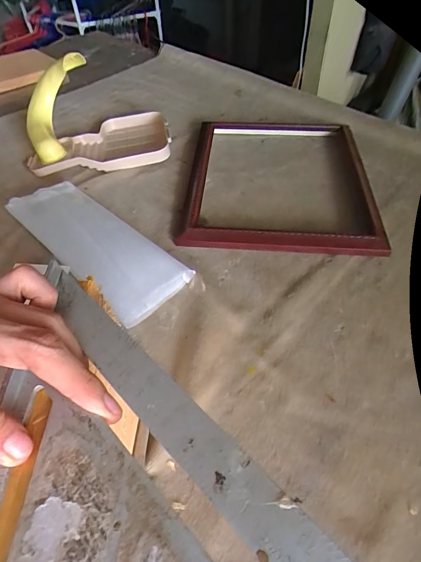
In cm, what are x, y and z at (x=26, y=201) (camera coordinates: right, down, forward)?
(-24.6, -10.6, 46.6)

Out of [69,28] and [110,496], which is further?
[69,28]

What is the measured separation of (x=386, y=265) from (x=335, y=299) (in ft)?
0.288

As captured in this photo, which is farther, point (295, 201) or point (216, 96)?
point (216, 96)

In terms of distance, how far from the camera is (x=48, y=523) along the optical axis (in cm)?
14.3

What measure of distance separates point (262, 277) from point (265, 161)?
0.245 m

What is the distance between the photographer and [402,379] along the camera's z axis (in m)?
0.330

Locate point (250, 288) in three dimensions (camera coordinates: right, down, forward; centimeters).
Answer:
(4.6, 0.8, 40.6)

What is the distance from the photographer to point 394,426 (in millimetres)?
302

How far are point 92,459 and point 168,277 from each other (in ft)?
0.792

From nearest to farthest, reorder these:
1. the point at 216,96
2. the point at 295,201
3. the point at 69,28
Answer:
the point at 295,201 → the point at 216,96 → the point at 69,28

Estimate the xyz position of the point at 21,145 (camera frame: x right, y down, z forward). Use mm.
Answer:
(-324, -231, 596)

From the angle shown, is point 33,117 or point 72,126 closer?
point 33,117

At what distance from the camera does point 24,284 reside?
0.190 meters

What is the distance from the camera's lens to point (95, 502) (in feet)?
0.481

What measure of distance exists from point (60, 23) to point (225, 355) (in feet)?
5.644

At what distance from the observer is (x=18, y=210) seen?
18.19 inches

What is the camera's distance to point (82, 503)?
14.7 cm

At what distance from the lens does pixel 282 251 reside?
0.431 metres

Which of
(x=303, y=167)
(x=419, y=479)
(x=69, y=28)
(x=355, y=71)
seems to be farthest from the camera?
(x=69, y=28)

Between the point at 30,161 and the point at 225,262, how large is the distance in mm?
372

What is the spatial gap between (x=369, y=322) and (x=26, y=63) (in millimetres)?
881

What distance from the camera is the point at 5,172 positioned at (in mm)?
562
